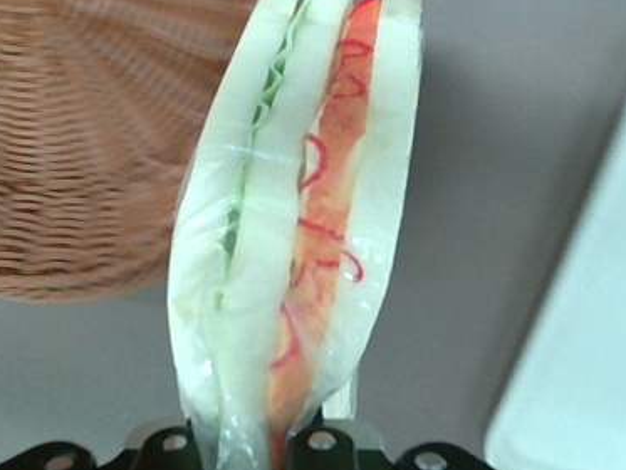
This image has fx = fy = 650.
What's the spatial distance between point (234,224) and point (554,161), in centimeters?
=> 21.3 centimeters
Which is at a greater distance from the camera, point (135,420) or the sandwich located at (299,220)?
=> Point (135,420)
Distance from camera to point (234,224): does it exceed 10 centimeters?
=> Yes
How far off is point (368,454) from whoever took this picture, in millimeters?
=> 126 millimeters
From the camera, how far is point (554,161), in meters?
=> 0.302 meters
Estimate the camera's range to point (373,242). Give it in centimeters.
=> 13.6 centimeters
